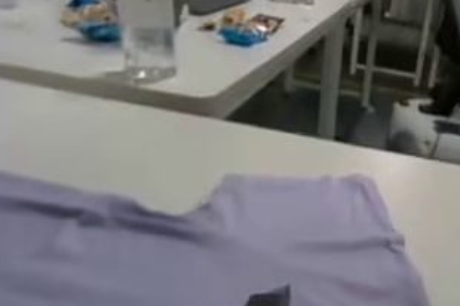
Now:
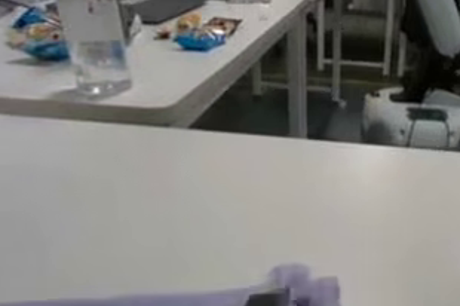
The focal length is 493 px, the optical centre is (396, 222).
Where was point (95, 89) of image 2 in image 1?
[141, 73]
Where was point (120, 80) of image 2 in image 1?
[166, 67]
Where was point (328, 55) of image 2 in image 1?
[361, 61]
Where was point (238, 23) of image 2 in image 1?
[280, 21]
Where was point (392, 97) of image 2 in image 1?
[421, 108]
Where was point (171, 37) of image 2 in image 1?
[216, 30]
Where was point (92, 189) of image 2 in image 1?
[133, 169]
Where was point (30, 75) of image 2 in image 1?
[81, 53]
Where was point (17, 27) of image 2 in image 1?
[72, 6]
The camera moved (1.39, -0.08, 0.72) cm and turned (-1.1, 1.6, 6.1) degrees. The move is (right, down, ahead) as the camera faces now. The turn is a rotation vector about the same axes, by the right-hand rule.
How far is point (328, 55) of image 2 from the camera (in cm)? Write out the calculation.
Match in image 1: (361, 61)
Lens distortion: small
Without the rotation = (361, 61) rotated by (1.1, -1.6, -6.1) degrees = (329, 55)
Parallax in x = 329 - 328 = 1 px, too small to triangulate
Depth by eye: about 411.4 cm
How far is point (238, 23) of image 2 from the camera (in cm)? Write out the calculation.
Match in image 1: (280, 21)
Lens distortion: small
Without the rotation = (280, 21) rotated by (1.1, -1.6, -6.1) degrees = (243, 23)
Parallax in x = 243 - 238 = 5 px, too small to triangulate
Depth by eye: about 114.3 cm
